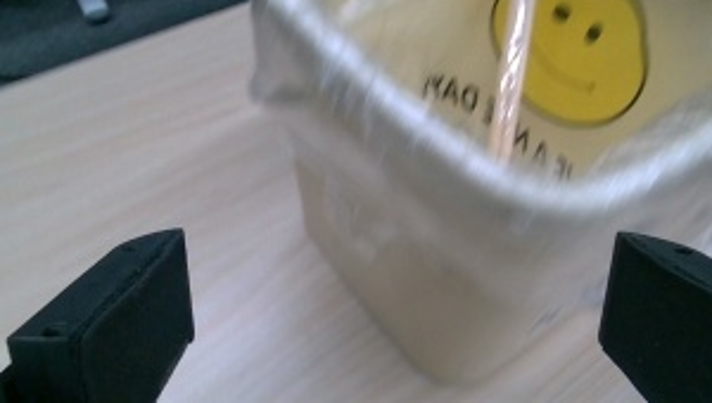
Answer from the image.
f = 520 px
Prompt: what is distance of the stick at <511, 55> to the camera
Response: 280 mm

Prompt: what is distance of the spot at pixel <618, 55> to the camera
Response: 238 mm

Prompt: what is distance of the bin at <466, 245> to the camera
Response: 143 mm

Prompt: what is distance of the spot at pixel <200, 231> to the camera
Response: 295 mm

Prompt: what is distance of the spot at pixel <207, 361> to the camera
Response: 246 mm

